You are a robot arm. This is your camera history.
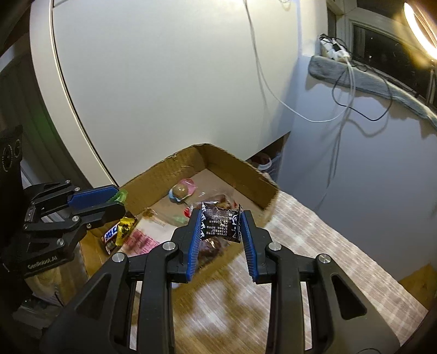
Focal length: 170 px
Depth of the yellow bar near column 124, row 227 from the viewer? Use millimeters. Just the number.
202
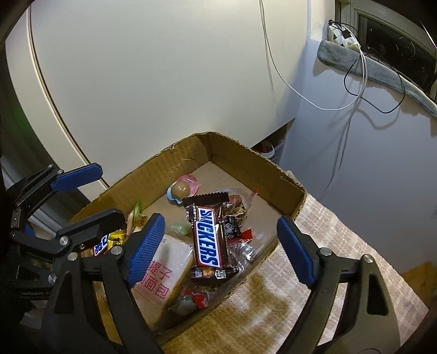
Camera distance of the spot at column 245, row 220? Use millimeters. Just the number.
201
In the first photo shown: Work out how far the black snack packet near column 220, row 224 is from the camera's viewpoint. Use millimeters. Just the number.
118
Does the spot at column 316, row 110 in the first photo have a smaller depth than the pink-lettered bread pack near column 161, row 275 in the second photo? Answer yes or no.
no
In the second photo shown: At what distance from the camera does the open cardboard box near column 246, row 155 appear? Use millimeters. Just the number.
208
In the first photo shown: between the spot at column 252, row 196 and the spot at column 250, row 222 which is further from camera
spot at column 252, row 196
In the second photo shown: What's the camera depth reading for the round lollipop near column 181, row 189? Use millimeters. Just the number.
220
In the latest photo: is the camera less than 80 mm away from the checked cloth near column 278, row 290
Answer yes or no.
no
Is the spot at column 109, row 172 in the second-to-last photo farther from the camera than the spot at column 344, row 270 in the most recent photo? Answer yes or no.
yes
